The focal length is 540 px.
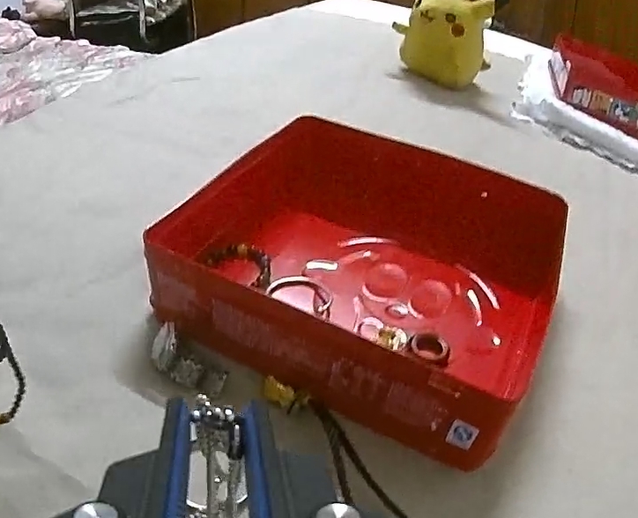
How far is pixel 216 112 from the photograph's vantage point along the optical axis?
632mm

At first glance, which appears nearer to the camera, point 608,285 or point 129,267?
point 129,267

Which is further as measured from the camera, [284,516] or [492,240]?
[492,240]

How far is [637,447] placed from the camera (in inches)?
12.18

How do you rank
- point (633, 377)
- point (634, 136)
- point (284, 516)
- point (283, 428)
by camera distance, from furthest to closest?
point (634, 136)
point (633, 377)
point (283, 428)
point (284, 516)

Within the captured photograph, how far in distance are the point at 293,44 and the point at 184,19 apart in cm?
196.4

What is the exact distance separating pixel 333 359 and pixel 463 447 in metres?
0.089

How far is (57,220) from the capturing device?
441 millimetres

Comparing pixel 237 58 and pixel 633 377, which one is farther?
pixel 237 58

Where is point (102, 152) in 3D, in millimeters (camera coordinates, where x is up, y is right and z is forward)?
(117, -229, 541)

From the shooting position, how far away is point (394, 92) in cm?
72.7

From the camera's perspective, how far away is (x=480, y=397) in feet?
0.843

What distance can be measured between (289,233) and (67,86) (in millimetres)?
1403

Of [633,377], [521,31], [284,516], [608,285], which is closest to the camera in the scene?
[284,516]

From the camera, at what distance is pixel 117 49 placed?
1826mm

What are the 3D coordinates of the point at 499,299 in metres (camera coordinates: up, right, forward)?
(-0.030, 0.144, 0.411)

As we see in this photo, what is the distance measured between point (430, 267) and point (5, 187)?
41.5cm

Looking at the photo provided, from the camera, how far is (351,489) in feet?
0.906

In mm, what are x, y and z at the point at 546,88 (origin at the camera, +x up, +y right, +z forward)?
(268, 371, 779)

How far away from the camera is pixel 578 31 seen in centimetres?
230.4

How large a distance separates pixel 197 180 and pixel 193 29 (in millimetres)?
2463

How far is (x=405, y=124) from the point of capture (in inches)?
25.36

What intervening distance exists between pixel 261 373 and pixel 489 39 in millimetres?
994
